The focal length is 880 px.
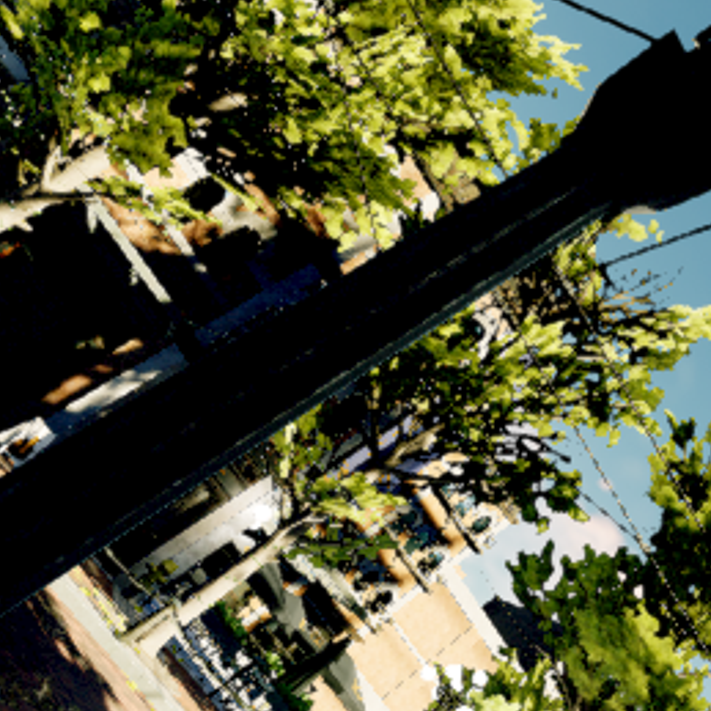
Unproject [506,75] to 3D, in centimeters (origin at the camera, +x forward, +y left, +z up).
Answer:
(1299, -223, 380)

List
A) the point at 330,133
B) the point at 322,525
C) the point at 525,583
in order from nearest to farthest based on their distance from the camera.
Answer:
the point at 330,133 → the point at 525,583 → the point at 322,525

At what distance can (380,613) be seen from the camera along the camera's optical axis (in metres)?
33.6

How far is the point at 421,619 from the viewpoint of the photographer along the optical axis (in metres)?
36.5

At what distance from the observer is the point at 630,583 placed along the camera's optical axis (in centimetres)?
1358

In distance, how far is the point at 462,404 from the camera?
43.3ft

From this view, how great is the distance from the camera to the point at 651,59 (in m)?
1.56

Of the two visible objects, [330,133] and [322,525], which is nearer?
[330,133]

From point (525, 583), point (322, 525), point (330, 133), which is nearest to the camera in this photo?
point (330, 133)

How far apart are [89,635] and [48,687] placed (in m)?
3.53

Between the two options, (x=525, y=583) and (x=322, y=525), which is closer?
(x=525, y=583)

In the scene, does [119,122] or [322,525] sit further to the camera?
[322,525]

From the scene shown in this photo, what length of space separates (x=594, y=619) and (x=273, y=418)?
42.1ft

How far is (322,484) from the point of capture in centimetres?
1225

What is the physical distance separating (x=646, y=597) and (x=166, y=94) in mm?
9953

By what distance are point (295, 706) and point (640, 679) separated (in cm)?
682

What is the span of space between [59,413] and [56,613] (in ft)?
20.1

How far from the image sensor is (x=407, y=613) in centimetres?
3642

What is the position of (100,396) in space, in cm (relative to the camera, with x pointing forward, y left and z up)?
(1612, 404, -87)

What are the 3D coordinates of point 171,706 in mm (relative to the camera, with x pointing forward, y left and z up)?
(11289, 2263, -4496)

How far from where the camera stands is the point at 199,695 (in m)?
15.0

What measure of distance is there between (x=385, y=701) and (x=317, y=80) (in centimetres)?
3044

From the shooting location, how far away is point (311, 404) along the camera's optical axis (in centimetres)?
146
